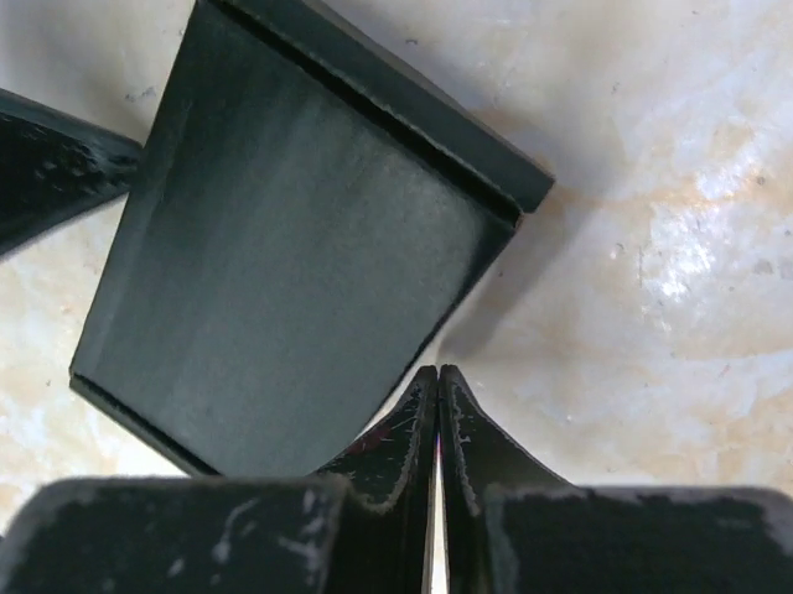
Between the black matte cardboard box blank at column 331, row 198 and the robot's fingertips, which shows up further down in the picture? the robot's fingertips
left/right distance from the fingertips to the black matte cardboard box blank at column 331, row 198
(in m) left by 0.023 meters
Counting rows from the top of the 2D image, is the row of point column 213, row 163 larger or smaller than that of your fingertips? smaller
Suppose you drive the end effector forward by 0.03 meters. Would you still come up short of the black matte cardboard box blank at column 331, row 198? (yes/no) no
